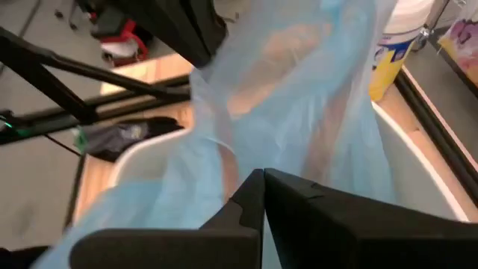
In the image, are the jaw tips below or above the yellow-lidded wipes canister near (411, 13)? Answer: The jaw tips appear below the yellow-lidded wipes canister near (411, 13) in the image.
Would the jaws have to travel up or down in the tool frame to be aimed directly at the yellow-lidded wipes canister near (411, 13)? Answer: Go up.
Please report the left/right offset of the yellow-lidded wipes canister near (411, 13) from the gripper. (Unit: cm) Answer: From here, 23.1 cm right.
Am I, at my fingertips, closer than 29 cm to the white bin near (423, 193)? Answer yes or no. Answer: yes
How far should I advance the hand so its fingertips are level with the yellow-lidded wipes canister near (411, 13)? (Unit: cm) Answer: Approximately 28.2 cm.
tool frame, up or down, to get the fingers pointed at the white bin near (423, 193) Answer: It's down.
